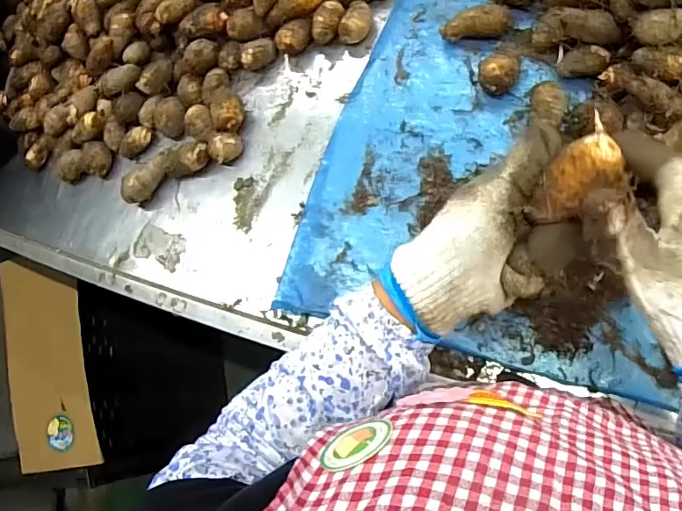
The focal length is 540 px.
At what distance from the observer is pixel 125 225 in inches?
25.50

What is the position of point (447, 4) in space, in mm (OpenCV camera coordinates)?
(105, -299, 587)

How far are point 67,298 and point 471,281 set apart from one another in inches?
33.00

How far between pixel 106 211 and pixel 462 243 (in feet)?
1.717

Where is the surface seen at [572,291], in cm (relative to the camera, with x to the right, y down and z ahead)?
(20.8, 3.1, 45.8)

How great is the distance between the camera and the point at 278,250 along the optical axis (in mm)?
575

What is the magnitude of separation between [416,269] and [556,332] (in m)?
0.202

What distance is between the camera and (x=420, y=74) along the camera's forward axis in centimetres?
57.2

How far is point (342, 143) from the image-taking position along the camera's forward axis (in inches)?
22.65

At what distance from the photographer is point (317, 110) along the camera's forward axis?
602mm

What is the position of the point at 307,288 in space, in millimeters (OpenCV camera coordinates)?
(-35, 32, 549)

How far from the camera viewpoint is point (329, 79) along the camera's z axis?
0.607 m

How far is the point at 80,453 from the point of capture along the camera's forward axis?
0.857m

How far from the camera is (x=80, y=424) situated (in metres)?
0.865

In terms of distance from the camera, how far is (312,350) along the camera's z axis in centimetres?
35.9
